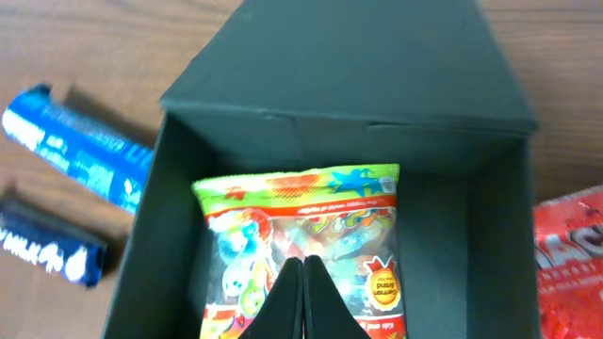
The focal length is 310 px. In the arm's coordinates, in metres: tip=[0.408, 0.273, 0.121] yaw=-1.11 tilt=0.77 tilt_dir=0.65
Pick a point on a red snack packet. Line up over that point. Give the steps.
Red snack packet: at (568, 217)
Spot straight below the gripper: (327, 276)
Offset right in the picture ≈ 0.147 m
Offset up in the picture ≈ 0.036 m
Picture right, in the arm's axes = (cos(yaw), sin(yaw)) = (cos(-1.11), sin(-1.11)) = (0.445, -0.896)
Picture up, in the arm's axes = (-sin(yaw), cos(yaw)) = (0.896, 0.445)
Move = offset right × picture right + offset up × picture up = 0.147 × (0.445, -0.896) + 0.036 × (0.896, 0.445) = (0.098, -0.116) m
Goal = tip + move = (0.408, 0.273) + (0.098, -0.116) = (0.506, 0.157) m
Length of the move = √(0.098² + (-0.116)²) = 0.152 m
Lined up before moving (within 0.02 m)? 0.152 ≥ 0.02, so no
